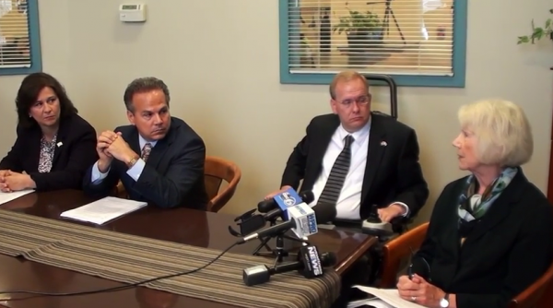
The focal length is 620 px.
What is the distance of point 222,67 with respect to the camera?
3.47 metres

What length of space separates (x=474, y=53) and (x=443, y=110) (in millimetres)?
296

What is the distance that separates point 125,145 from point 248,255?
2.90 ft

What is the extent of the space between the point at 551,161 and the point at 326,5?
1.32 meters

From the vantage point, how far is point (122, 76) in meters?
3.78

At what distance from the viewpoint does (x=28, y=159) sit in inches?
117

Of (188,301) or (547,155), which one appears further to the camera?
(547,155)

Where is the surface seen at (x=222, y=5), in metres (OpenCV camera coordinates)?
(-0.29, -0.81, 3.40)

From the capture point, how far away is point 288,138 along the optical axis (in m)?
3.37

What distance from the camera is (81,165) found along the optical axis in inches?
110

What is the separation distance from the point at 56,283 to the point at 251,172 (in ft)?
6.38

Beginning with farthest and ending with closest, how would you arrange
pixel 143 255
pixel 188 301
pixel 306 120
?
pixel 306 120 → pixel 143 255 → pixel 188 301

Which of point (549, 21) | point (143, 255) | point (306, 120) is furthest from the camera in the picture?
point (306, 120)

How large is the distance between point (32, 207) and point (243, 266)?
1044 millimetres

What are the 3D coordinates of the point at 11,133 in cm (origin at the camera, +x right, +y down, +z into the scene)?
(-159, -12, 373)

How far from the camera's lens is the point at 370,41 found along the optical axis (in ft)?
10.1

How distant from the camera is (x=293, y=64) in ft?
10.7

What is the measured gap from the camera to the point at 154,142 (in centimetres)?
258

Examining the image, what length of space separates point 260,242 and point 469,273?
0.63 m

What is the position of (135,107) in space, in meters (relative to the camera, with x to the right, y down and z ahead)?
(-0.57, -0.19, 2.55)

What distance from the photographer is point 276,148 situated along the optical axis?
11.2 ft

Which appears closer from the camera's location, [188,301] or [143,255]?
[188,301]

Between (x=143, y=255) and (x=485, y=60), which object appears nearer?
(x=143, y=255)
